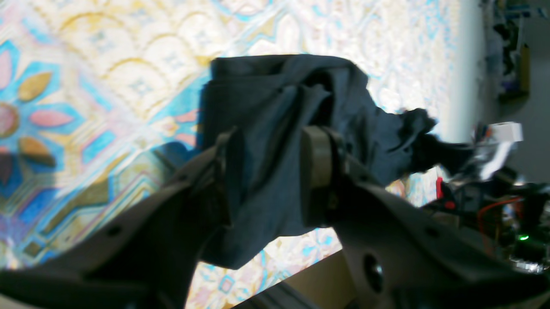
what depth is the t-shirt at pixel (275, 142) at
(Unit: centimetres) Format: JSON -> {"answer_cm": 18.2}
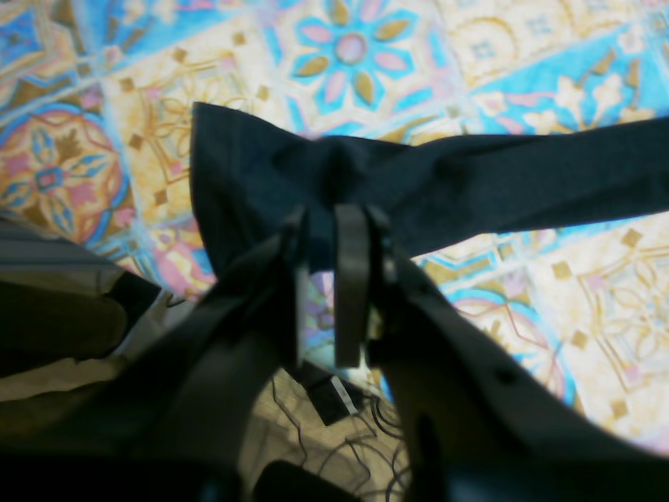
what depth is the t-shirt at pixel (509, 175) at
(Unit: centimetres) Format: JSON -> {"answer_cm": 18.4}
